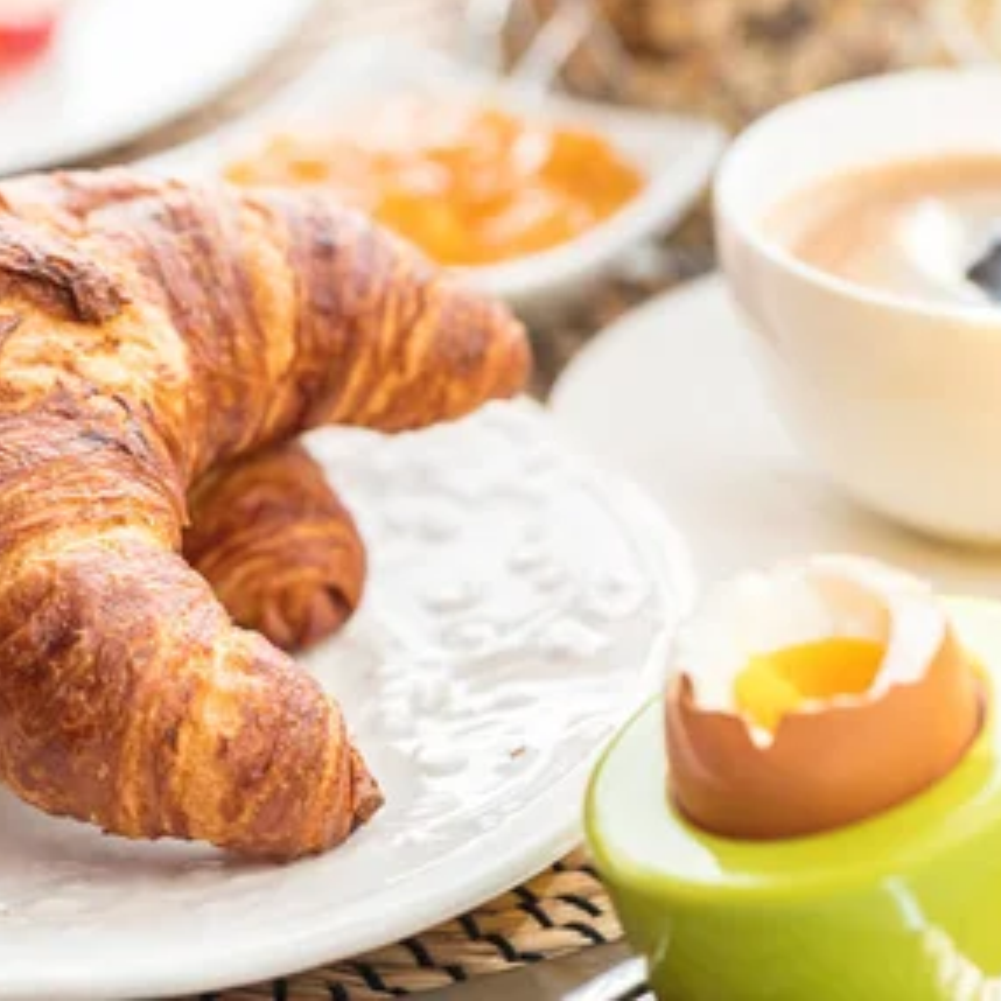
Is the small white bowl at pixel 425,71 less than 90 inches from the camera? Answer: yes
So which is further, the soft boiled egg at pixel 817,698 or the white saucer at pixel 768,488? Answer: the white saucer
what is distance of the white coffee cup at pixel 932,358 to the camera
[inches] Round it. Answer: around 30 inches
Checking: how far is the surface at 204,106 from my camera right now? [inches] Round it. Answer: around 39 inches
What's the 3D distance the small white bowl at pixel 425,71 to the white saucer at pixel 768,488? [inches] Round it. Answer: around 7 inches
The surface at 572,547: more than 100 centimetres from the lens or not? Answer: no
